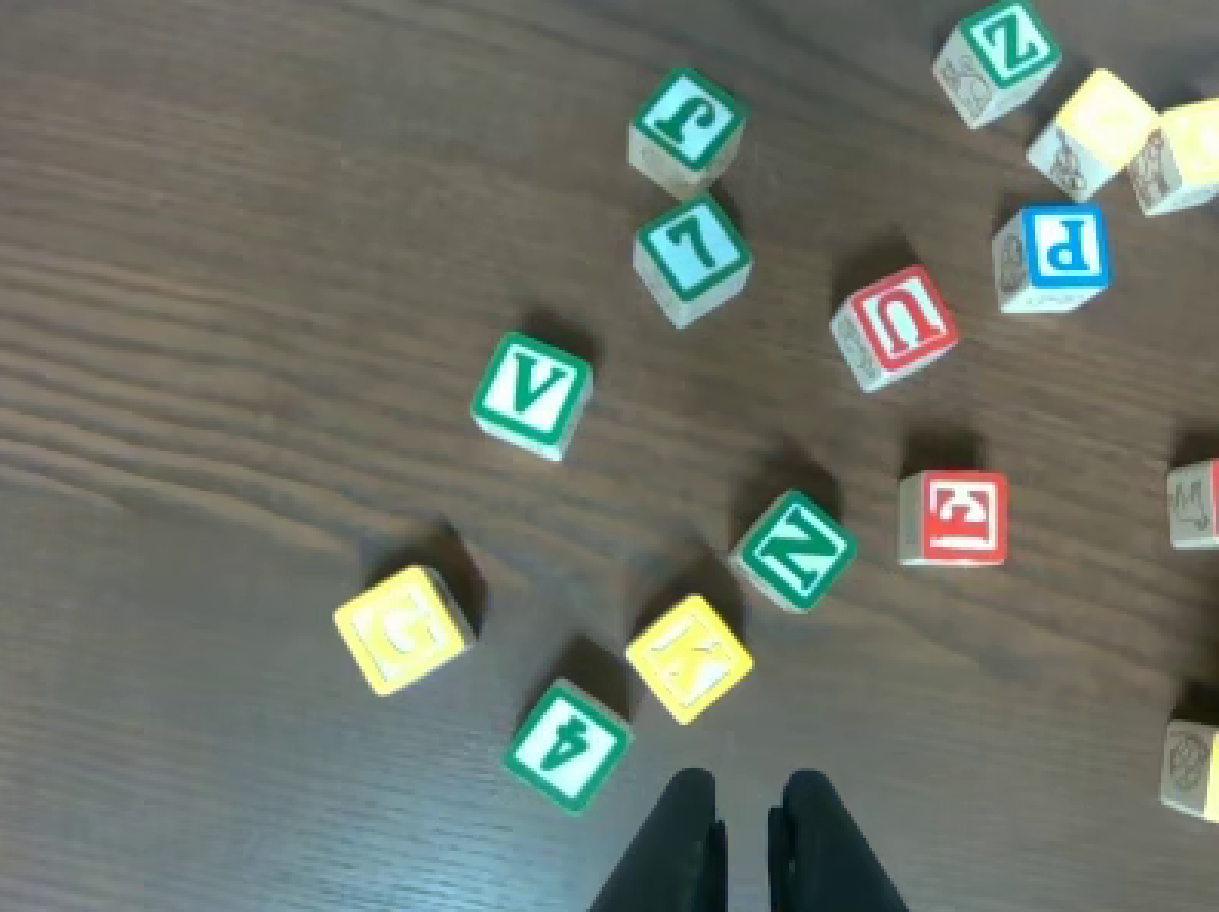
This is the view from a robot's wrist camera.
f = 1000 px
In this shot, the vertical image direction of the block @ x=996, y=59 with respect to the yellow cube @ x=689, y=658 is up.
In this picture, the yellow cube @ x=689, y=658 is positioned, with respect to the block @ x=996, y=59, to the left.
